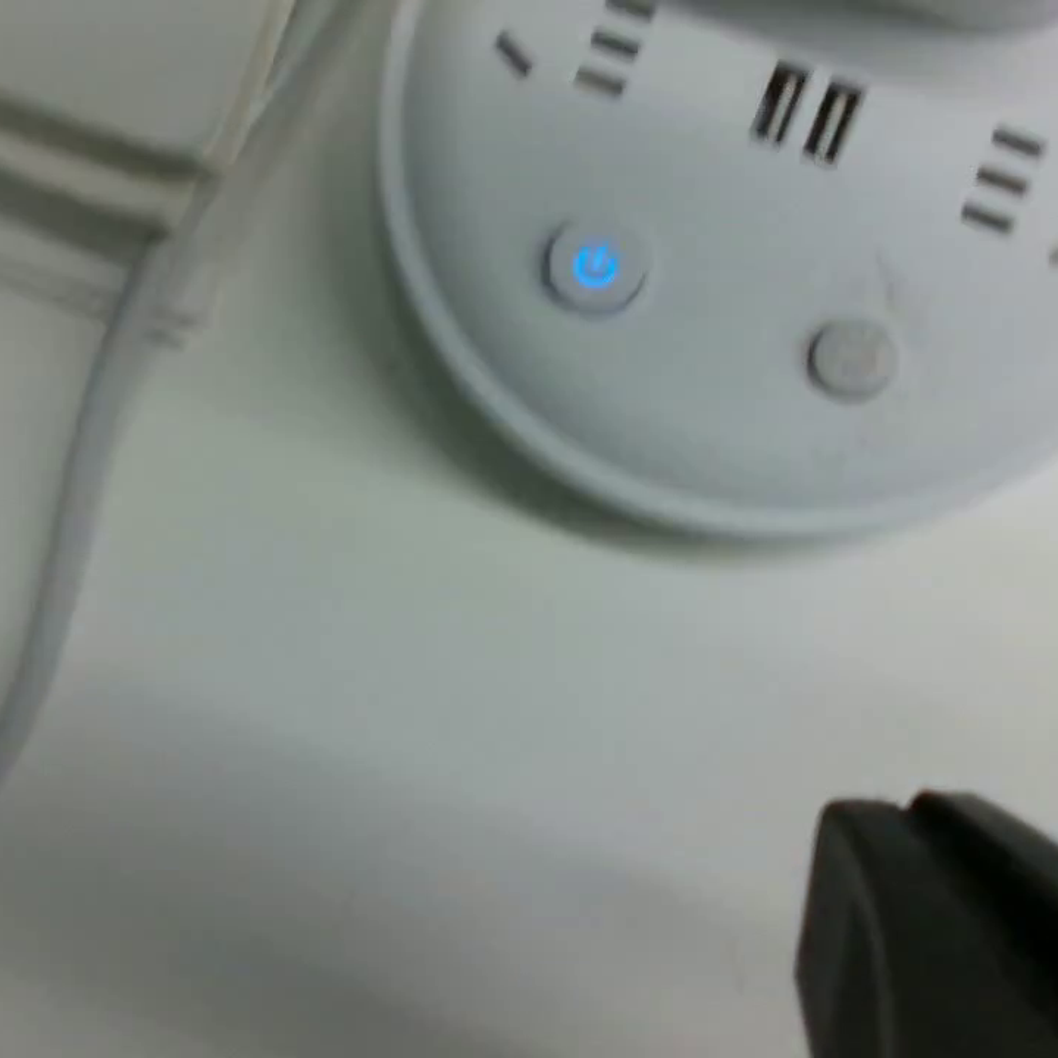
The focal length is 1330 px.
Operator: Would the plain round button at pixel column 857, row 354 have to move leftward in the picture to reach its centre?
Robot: yes
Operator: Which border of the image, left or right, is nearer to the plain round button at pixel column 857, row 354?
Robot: right
